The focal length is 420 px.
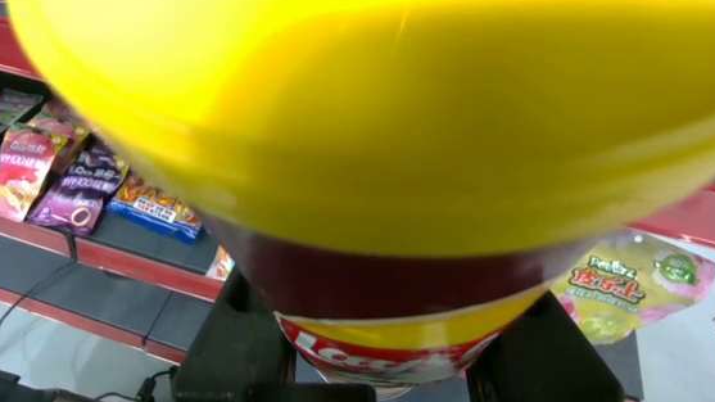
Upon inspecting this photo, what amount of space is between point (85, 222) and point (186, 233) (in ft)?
0.562

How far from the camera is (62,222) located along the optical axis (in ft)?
2.136

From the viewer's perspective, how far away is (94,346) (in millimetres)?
989

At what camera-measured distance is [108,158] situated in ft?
2.377

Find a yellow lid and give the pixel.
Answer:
(378, 100)

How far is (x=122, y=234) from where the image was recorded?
0.653 metres

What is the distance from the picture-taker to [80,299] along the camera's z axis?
38.58 inches

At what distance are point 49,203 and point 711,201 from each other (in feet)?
2.707

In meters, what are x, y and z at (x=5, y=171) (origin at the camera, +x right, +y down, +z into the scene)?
(-0.602, -0.051, 0.690)

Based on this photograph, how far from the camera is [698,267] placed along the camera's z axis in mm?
497

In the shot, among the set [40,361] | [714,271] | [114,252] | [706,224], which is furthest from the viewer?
[40,361]

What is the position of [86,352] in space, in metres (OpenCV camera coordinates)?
(-0.655, 0.366, 0.982)

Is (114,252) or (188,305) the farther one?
(188,305)

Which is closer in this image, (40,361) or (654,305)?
(654,305)

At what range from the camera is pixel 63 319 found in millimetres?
988

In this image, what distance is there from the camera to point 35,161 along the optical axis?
0.692m

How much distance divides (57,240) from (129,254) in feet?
0.444

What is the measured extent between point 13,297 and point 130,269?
0.587 metres
